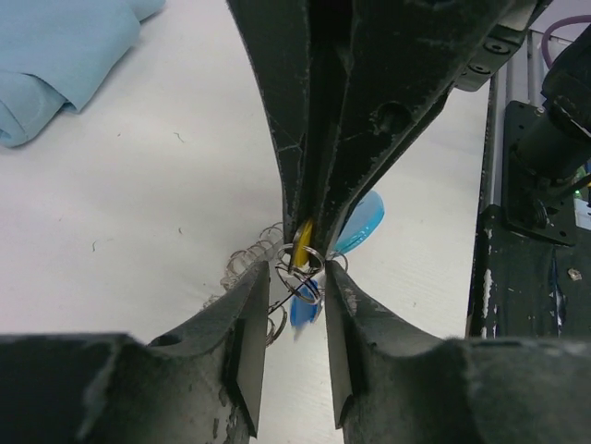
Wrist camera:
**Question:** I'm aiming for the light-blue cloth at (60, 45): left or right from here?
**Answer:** left

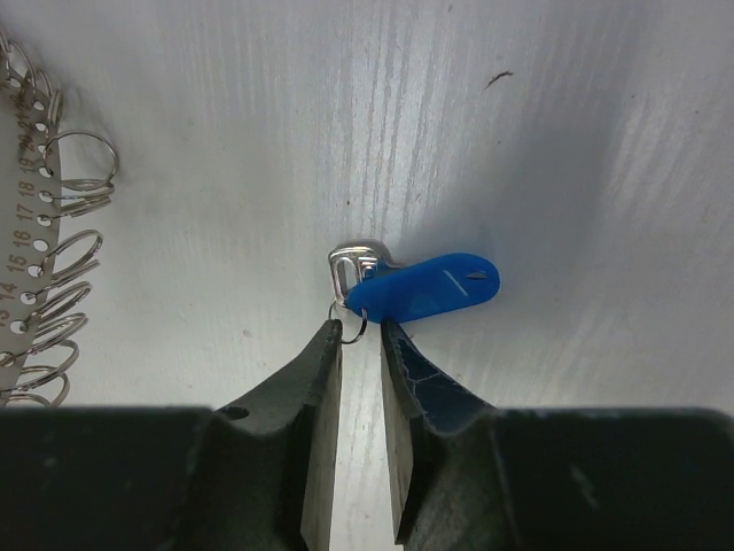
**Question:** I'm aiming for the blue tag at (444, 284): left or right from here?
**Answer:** right

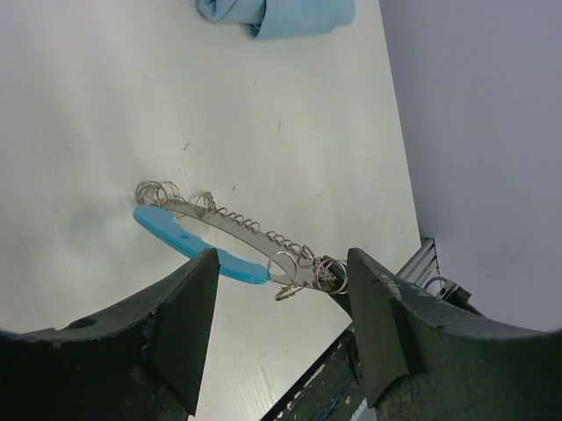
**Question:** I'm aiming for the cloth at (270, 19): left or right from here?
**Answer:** left

